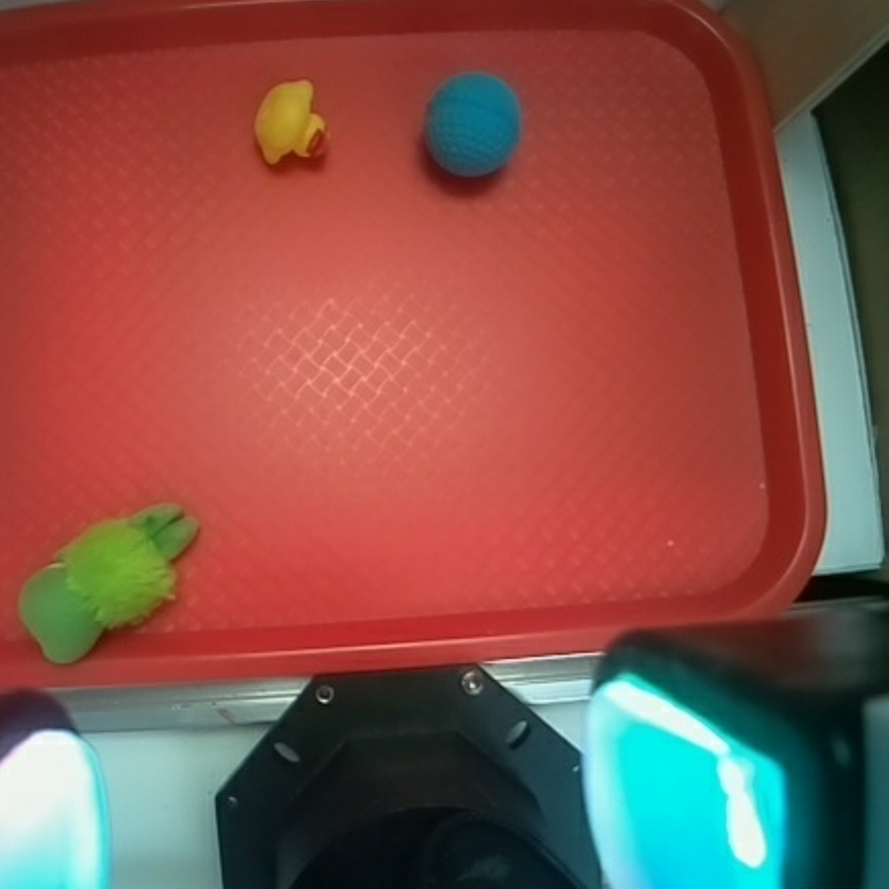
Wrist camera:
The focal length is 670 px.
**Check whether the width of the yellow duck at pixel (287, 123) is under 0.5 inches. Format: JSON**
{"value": false}

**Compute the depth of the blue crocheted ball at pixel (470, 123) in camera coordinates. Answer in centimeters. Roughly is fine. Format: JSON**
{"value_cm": 27}

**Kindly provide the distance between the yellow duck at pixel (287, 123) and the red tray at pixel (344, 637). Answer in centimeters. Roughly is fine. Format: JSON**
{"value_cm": 22}

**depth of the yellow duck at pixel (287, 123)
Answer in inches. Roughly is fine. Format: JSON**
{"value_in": 11}

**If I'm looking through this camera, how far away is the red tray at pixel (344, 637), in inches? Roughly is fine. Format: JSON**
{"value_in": 11}

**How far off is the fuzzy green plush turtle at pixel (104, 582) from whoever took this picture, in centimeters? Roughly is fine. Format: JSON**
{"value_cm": 26}

